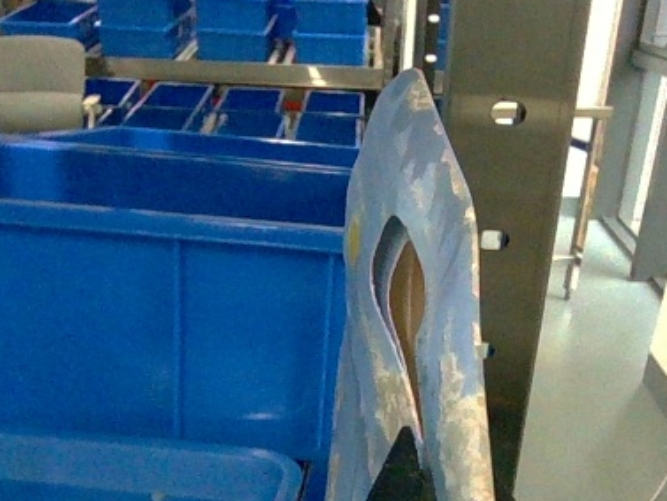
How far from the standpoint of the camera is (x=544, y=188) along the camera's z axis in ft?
0.843

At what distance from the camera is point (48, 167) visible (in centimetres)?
80.9

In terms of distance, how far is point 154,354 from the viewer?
466 mm

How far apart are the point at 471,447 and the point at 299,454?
422 millimetres

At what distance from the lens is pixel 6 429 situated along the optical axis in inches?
19.16

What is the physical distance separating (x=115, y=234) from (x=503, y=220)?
271 millimetres

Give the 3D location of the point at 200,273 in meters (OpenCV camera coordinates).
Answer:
(-0.083, 0.015, 0.452)

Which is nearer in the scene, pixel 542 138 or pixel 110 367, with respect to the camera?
pixel 542 138

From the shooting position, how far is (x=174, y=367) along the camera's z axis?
0.465 meters

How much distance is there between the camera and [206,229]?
17.28 inches

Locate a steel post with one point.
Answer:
(529, 112)

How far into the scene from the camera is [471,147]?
25.4cm

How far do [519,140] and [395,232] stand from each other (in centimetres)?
14.5

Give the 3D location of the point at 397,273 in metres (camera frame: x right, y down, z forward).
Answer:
(0.011, 0.004, 0.124)

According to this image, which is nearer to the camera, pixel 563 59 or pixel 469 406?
pixel 469 406

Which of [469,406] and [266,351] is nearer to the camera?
[469,406]

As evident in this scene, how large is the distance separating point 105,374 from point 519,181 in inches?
12.89

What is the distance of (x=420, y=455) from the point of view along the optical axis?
0.270ft
